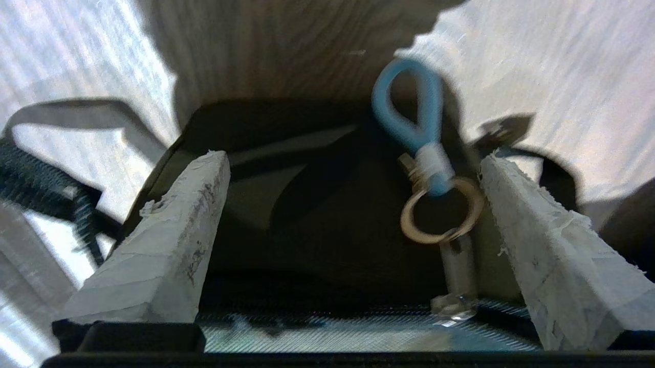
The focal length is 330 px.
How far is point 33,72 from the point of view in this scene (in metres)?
0.220

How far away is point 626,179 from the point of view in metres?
0.334

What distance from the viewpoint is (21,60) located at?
0.215 metres

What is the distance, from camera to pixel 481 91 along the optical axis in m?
0.262

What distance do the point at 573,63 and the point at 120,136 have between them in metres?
0.357

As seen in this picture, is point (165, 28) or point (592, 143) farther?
point (592, 143)

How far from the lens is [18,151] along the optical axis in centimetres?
24.9

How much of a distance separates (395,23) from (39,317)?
0.414 metres

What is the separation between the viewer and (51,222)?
29.6 cm

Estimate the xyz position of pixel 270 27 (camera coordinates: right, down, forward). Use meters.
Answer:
(-0.039, -0.107, 0.222)

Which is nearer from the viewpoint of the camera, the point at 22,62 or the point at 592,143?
the point at 22,62

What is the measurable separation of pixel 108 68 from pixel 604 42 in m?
0.360

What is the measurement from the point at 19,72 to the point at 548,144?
1.366 feet

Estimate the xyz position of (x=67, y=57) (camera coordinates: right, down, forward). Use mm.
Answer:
(-174, -86, 218)

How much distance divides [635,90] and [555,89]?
7.3 cm

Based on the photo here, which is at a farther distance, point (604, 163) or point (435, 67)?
point (604, 163)

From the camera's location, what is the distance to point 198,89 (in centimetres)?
24.4

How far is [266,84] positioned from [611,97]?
0.286 metres

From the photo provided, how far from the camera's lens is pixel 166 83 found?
23.8cm

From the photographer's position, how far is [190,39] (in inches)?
8.73

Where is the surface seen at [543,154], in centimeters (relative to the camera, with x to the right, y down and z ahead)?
(19.9, -2.9, 30.3)
